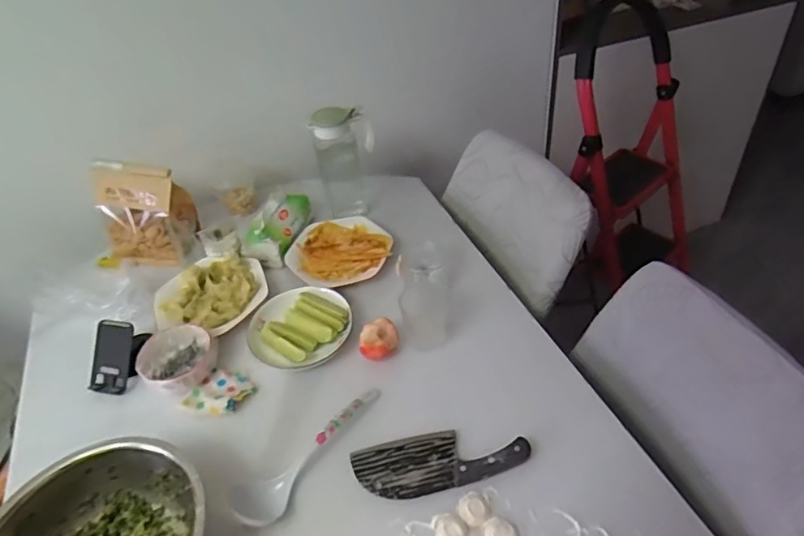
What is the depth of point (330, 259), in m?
1.078
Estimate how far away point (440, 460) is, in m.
0.744
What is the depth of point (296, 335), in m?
0.933
